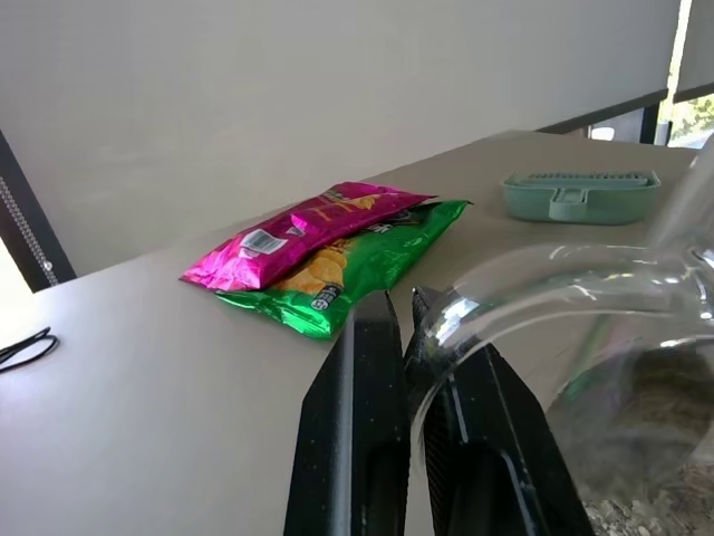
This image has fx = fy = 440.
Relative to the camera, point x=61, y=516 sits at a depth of 8 inches.
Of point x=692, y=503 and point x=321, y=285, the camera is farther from point x=321, y=285.
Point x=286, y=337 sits 11 inches from the camera.
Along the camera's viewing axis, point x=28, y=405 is 11 inches out.
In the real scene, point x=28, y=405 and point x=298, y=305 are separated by 7 inches, point to point.
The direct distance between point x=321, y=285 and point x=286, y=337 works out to 2 inches.
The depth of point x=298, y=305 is 12 inches.
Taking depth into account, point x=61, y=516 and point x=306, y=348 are 6 inches apart.
